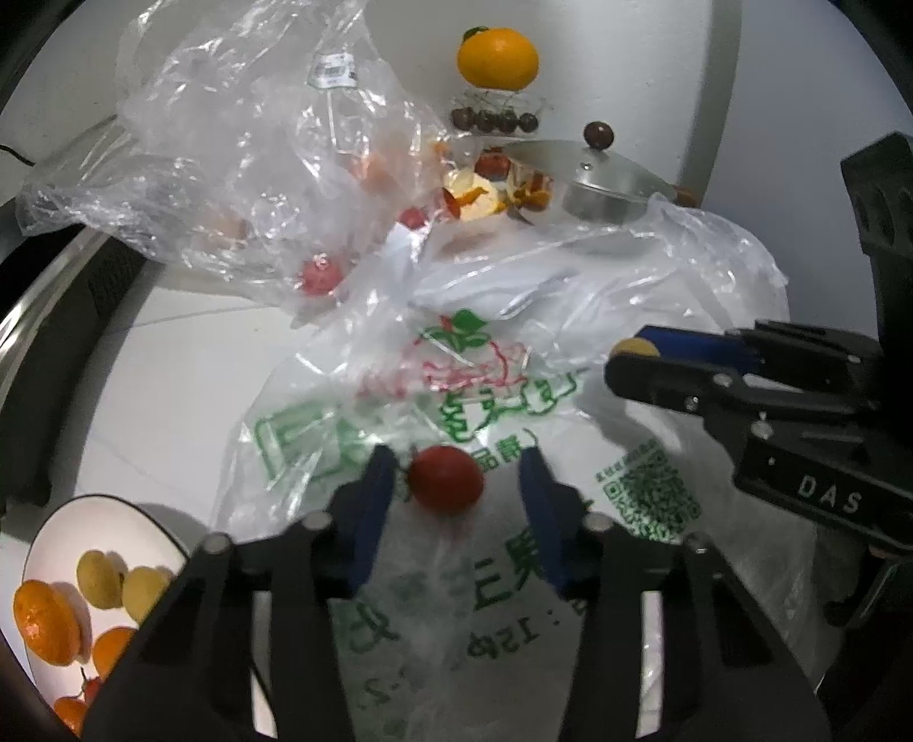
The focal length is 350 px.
Q: Loading items starting from the right side of the image, is the metal lid loaded after or before the red tomato located at (445, 480)?
A: Before.
Q: Suppose the image is rotated so its left edge becomes the top edge. Would the red tomato located at (445, 480) be below or above the metal lid?
A: Above.
Q: Rotating the picture 90 degrees counterclockwise, which would sit farther right, the red tomato located at (445, 480) or the metal lid?
A: The red tomato.
Q: If you ran a tape measure from the lens to each object, which of the metal lid or the red tomato located at (445, 480) would give the smaller reading?
A: The red tomato.
